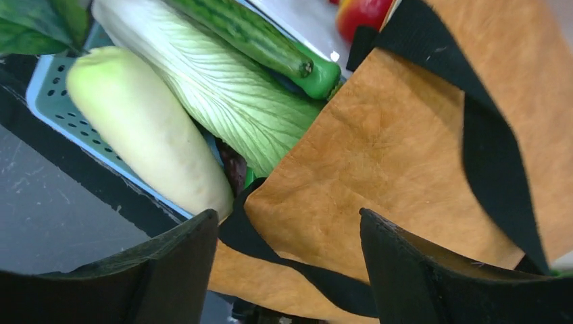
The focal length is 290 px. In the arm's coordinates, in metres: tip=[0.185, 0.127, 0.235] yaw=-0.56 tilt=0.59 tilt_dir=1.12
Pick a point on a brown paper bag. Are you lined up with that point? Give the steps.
Brown paper bag: at (405, 135)
Spot straight below the gripper: (295, 182)
Gap right in the picture ≈ 0.070 m
Gap up in the picture ≈ 0.037 m
Picture right, in the arm's axes = (cos(yaw), sin(yaw)) = (cos(-0.56), sin(-0.56)) = (0.847, -0.531)
Picture up, in the arm's axes = (-sin(yaw), cos(yaw)) = (0.531, 0.847)
Move = gap right × picture right + gap up × picture up = 0.070 × (0.847, -0.531) + 0.037 × (0.531, 0.847) = (0.079, -0.006) m
New position = tip + move = (0.185, 0.127) + (0.079, -0.006) = (0.264, 0.121) m
Length of the move = √(0.079² + (-0.006)²) = 0.079 m
Lined up (within 0.02 m)? 0.079 ≥ 0.02, so no
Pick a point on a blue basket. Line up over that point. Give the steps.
Blue basket: at (47, 101)
Spot straight below the gripper: (295, 182)
Gap right in the picture ≈ -0.260 m
Gap up in the picture ≈ 0.057 m
Picture right, in the arm's axes = (cos(yaw), sin(yaw)) = (cos(-0.56), sin(-0.56)) = (0.847, -0.531)
Picture up, in the arm's axes = (-sin(yaw), cos(yaw)) = (0.531, 0.847)
Move = gap right × picture right + gap up × picture up = -0.260 × (0.847, -0.531) + 0.057 × (0.531, 0.847) = (-0.190, 0.186) m
New position = tip + move = (0.185, 0.127) + (-0.190, 0.186) = (-0.005, 0.313) m
Length of the move = √((-0.190)² + 0.186²) = 0.266 m
Lined up before the move (within 0.02 m)? 0.266 ≥ 0.02, so no
